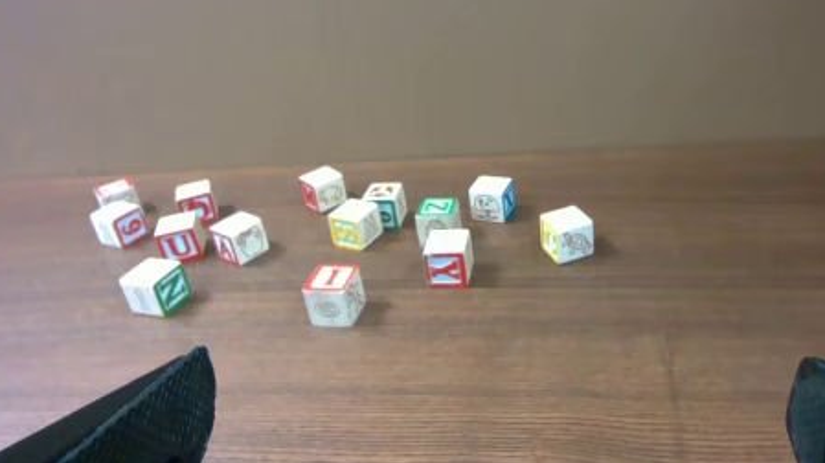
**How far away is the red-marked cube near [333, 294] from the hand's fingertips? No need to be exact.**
About 32 centimetres from the red-marked cube near [333, 294].

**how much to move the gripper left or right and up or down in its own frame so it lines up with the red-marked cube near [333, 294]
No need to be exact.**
Go 11 centimetres left and 17 centimetres down.

